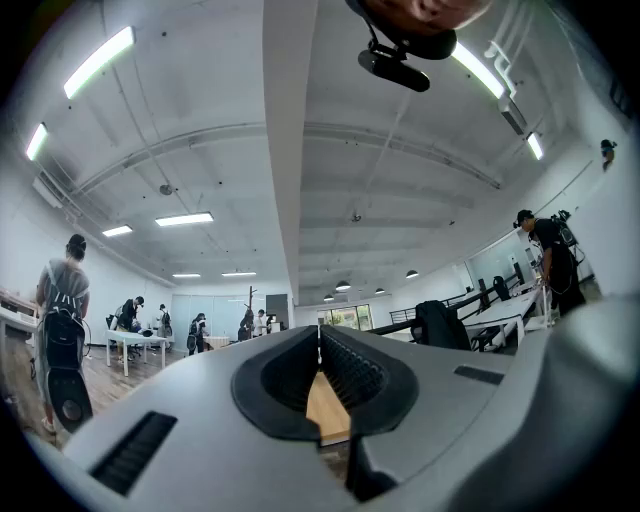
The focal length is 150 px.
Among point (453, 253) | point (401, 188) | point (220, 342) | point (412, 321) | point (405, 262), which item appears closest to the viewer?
point (412, 321)

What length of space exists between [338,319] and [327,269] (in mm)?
2471

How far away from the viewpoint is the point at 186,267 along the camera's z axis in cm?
507.9

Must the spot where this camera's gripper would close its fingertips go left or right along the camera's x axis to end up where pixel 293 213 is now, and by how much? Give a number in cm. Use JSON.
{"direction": "left", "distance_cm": 27.1}

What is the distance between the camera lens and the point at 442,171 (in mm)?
2554

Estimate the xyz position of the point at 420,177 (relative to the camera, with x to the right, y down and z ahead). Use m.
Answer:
(2.190, -1.677, 2.743)

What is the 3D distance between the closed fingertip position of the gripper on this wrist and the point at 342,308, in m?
7.346

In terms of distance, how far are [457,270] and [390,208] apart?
166.48 inches

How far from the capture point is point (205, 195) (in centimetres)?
252.6

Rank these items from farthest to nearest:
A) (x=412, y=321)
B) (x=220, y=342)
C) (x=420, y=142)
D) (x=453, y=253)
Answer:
(x=453, y=253), (x=220, y=342), (x=420, y=142), (x=412, y=321)

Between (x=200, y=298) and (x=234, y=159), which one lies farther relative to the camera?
(x=200, y=298)

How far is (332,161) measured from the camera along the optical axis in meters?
2.351

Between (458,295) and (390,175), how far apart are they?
17.500 feet

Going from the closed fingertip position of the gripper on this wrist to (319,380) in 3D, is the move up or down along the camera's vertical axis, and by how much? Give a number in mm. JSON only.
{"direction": "down", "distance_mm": 797}

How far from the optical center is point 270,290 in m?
5.728

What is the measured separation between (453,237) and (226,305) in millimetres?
9103

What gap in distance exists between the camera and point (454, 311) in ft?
3.955

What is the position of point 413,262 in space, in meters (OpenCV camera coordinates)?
(4.492, 0.413, 6.609)

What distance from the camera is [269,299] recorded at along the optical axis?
562.1 cm

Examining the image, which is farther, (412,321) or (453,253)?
(453,253)

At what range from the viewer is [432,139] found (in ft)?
5.644

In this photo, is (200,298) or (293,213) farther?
(200,298)

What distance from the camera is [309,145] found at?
2.029 meters

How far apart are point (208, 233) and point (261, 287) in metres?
2.919

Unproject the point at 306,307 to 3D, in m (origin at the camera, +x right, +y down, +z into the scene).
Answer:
(-0.642, 2.496, 6.777)

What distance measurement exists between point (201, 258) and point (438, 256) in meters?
9.409

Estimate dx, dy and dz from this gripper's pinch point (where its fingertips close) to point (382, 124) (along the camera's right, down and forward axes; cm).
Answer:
(83.2, -180.8, 147.4)
